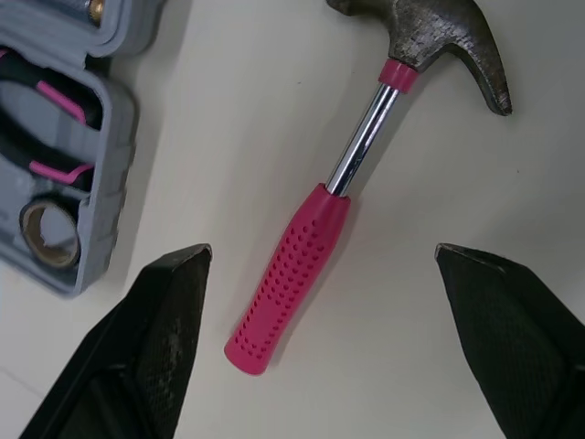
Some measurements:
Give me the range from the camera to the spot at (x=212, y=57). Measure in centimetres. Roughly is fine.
15 centimetres.
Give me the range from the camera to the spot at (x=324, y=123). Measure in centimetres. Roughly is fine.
14 centimetres.
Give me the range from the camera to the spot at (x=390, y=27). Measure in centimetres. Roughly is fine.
12 centimetres.
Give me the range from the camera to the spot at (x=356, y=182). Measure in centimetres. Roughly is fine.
15 centimetres.
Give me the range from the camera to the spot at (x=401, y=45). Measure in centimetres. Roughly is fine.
11 centimetres.
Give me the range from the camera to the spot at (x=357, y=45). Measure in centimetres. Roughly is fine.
13 centimetres.
